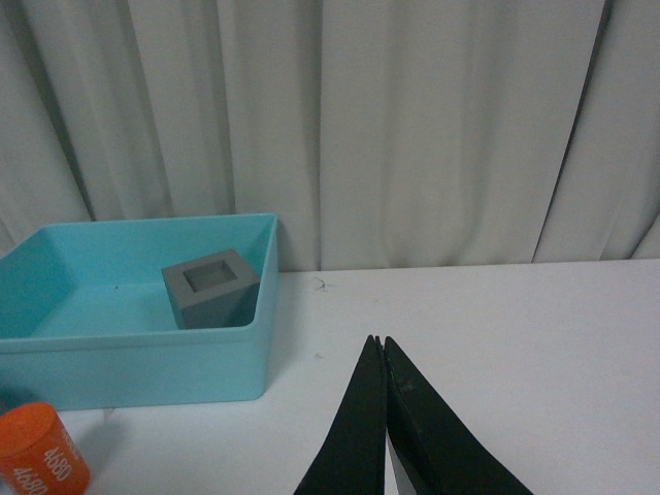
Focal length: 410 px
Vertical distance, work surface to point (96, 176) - 6.0 inches
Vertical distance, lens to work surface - 13.8 inches
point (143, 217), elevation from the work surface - 3.8 inches
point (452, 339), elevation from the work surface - 0.0 inches
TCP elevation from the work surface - 11.0 inches
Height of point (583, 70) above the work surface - 10.9 inches
